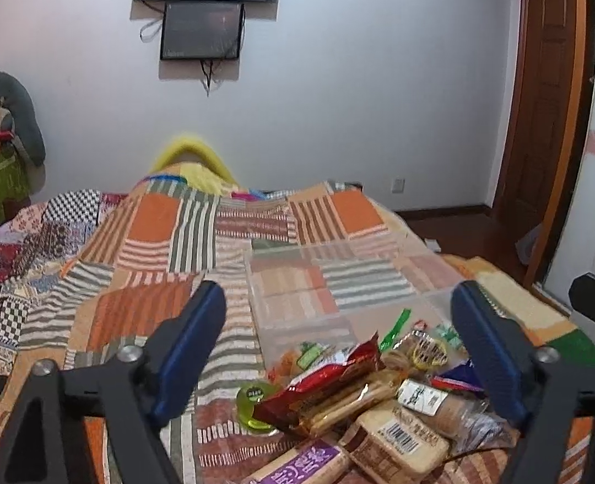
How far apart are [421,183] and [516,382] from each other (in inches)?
87.42

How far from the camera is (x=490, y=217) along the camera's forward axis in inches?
89.79

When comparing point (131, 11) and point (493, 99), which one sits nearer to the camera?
point (131, 11)

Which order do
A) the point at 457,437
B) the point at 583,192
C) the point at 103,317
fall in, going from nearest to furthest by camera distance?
the point at 457,437 → the point at 103,317 → the point at 583,192

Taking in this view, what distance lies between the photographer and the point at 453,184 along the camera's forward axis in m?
2.197

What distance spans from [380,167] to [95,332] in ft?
6.052

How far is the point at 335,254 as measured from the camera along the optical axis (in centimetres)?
55.3

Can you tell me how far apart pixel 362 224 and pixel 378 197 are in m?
1.303

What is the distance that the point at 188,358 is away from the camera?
0.311 feet

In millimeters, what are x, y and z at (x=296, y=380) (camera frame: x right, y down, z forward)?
(-3, 105, 244)

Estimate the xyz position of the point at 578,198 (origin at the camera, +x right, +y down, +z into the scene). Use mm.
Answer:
(1140, -138, 1028)

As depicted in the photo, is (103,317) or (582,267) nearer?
(103,317)

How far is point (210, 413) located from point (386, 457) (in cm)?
18.5

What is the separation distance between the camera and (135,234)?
74.5 centimetres

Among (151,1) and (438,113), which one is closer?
(151,1)

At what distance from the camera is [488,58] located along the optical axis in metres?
1.801

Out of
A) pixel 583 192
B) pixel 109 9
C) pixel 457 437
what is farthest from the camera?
pixel 109 9

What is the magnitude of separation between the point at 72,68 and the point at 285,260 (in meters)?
1.588

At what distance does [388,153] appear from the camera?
6.395 feet

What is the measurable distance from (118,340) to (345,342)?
30.0cm

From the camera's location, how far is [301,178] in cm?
188.2

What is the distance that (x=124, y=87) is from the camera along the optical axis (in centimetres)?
140.4

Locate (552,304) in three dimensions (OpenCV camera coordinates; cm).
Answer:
(109.4, 31.6, 116.7)
